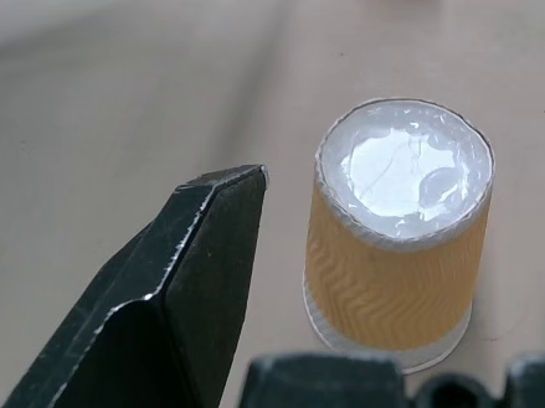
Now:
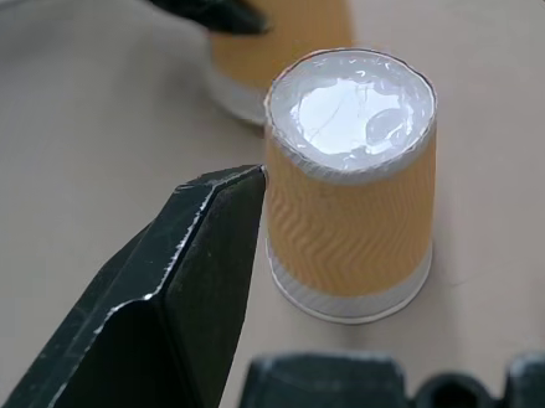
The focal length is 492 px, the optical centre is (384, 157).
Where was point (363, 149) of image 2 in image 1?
[416, 215]
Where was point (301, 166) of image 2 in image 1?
[351, 229]
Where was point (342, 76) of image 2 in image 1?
[395, 126]
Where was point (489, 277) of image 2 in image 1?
[529, 332]
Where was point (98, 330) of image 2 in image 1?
on the gripper
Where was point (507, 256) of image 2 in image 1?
out of view
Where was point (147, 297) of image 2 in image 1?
on the gripper
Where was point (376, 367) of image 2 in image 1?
on the gripper
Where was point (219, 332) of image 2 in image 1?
on the gripper
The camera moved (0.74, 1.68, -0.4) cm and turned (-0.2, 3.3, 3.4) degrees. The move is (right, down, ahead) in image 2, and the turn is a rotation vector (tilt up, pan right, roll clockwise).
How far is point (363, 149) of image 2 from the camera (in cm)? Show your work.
Same point in image 1: (416, 215)
Lens distortion: small
With the camera's turn undone = (416, 215) rotated by (0.2, -3.3, -3.4) degrees = (391, 212)
Parallax in y = 212 - 149 = 63 px
Pixels from centre = 212 - 157 = 55 px
Depth = (focal length × move down - pixels from centre × move ahead) / parallax = (492 × 1.68 - 55 × (-0.4)) / 63 = (826.56 - (-22)) / 63 = 848.56 / 63 = 13.5 cm
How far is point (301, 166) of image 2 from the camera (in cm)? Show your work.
Same point in image 1: (351, 229)
Lens distortion: small
With the camera's turn undone = (351, 229) rotated by (0.2, -3.3, -3.4) degrees = (327, 230)
Parallax in y = 230 - 166 = 64 px
Pixels from centre = 230 - 157 = 73 px
Depth = (focal length × move down - pixels from centre × move ahead) / parallax = (492 × 1.68 - 73 × (-0.4)) / 64 = (826.56 - (-29.2)) / 64 = 855.76 / 64 = 13.4 cm
